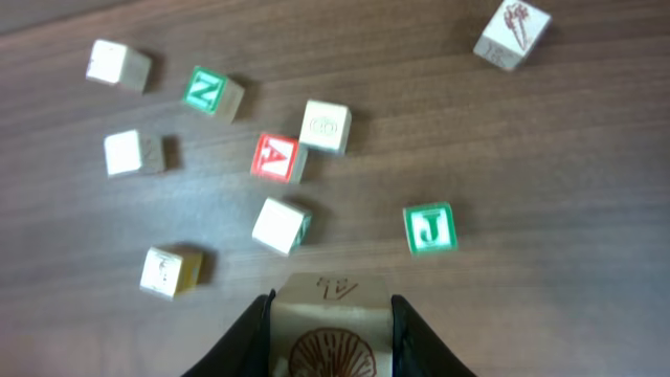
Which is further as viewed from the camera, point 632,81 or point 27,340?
point 27,340

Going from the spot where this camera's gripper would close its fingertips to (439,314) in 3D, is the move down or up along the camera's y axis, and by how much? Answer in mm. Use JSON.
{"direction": "down", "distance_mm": 59}

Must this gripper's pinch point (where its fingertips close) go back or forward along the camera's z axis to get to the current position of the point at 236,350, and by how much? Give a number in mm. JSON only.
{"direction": "back", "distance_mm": 31}

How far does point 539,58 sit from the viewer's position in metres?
0.242

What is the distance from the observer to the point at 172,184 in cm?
29.1

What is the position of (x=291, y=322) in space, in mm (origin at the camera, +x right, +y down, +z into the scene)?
(-10, 33, 82)

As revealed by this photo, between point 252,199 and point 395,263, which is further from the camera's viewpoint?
point 252,199

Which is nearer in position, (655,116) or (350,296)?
(350,296)

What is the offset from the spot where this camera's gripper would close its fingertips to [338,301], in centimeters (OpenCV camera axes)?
(0.2, -0.6, -0.8)

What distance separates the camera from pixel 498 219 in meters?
0.244

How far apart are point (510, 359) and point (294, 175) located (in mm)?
203

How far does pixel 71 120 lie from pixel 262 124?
0.615 ft

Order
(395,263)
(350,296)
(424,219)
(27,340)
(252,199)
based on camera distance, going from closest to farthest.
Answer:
(350,296)
(424,219)
(395,263)
(252,199)
(27,340)

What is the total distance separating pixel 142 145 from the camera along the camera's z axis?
0.888 feet

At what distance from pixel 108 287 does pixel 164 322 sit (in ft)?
0.206

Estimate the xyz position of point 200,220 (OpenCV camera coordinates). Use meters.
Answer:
(-0.110, 0.028, 0.285)

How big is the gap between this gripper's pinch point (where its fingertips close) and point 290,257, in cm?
17.9

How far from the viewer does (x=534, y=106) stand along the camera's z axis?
0.242 m

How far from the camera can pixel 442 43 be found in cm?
25.5

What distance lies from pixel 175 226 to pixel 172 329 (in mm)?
87

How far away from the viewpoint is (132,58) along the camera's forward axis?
0.915 ft

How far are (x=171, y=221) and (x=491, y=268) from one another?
0.848 ft

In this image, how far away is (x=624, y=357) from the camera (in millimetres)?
227

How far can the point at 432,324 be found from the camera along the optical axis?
0.818 ft

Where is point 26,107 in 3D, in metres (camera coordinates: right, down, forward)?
(-0.291, -0.076, 0.321)

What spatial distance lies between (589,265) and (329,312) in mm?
235

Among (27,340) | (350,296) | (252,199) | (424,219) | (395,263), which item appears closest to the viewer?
(350,296)
